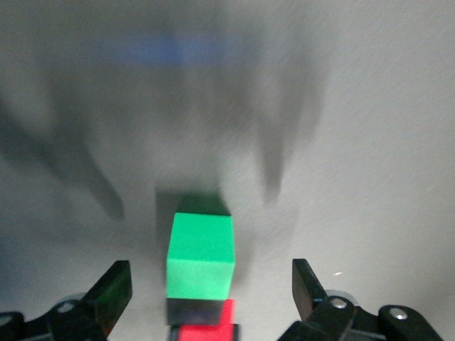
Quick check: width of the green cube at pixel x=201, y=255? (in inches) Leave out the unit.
1.3
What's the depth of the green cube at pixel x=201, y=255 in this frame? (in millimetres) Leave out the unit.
139
